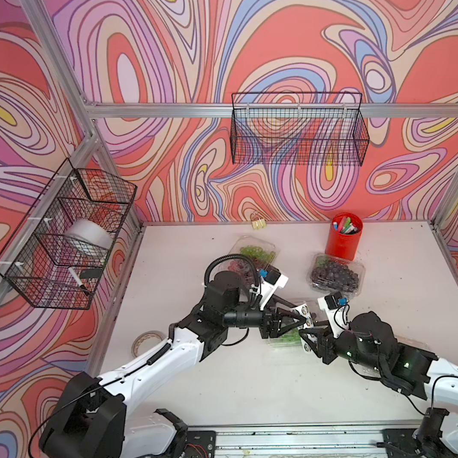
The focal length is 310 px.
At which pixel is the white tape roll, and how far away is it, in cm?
(88, 231), 75.0 cm
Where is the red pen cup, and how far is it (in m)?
(345, 229), 1.069 m
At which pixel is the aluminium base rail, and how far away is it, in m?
(326, 445), 0.765 m
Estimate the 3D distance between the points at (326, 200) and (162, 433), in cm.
90.1
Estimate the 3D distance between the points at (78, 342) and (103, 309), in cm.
15.0
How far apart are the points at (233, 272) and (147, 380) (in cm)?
26.0
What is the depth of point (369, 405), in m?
0.819
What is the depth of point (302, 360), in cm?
89.3
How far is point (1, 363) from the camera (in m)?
0.646
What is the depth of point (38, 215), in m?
0.716
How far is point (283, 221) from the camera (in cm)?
126.8
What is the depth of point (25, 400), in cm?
70.2
